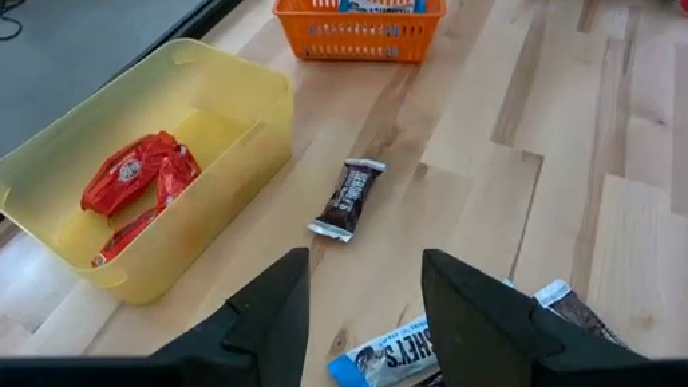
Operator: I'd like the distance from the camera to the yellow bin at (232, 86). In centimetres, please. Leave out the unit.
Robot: 35.0
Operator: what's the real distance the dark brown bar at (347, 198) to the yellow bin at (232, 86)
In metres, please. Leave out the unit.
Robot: 0.136
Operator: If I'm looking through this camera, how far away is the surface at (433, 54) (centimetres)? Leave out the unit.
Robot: 42.7
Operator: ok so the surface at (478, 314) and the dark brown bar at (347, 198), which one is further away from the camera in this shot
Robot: dark brown bar at (347, 198)
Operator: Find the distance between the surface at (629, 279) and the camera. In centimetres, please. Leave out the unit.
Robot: 27.8
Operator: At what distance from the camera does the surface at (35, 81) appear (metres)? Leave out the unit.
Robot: 1.818
